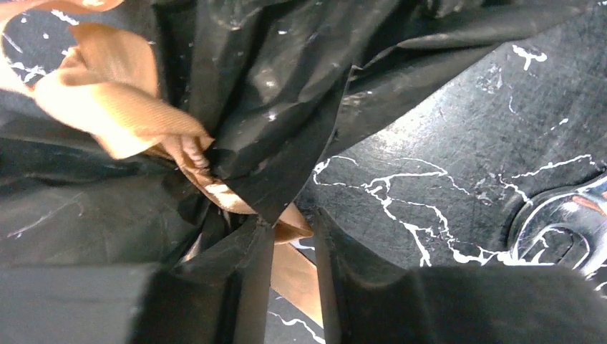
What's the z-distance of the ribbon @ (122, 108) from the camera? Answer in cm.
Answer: 7.1
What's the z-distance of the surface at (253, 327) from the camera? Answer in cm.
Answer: 8.9
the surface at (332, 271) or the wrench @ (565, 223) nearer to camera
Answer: surface at (332, 271)
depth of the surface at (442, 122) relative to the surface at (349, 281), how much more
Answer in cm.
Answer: 8.6
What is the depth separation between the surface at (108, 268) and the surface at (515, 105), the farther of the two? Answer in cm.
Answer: 11.1
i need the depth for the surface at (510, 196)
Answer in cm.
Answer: 15.4
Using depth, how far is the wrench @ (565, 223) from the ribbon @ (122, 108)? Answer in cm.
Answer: 19.3
